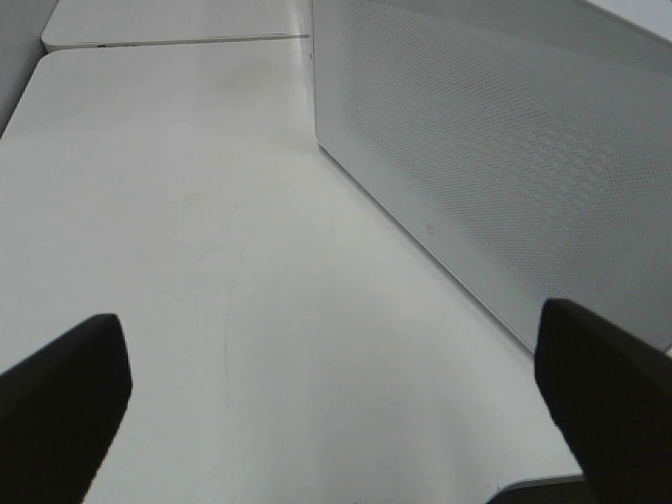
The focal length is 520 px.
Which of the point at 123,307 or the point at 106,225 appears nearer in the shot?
the point at 123,307

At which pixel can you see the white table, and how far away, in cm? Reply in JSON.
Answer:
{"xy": [210, 210], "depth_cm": 49.3}

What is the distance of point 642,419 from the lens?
86 mm

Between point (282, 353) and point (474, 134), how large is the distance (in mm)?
211

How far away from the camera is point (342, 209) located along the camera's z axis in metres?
0.494

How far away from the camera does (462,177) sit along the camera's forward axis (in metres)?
0.367

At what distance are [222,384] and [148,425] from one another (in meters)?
0.054

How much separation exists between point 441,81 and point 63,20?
0.629 meters

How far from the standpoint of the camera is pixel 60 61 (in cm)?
66.8

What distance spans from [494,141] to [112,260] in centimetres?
33.0

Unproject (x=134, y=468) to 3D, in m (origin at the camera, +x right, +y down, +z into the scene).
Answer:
(-0.129, 0.156, 0.340)

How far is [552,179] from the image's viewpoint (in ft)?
0.978

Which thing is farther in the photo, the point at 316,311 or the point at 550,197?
the point at 316,311

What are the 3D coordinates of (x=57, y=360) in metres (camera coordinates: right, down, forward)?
(-0.050, 0.024, 0.095)

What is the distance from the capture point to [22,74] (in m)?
0.644

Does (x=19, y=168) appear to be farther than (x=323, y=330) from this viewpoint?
Yes

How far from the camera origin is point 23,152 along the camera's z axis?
549 mm

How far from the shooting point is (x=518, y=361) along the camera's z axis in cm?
39.0
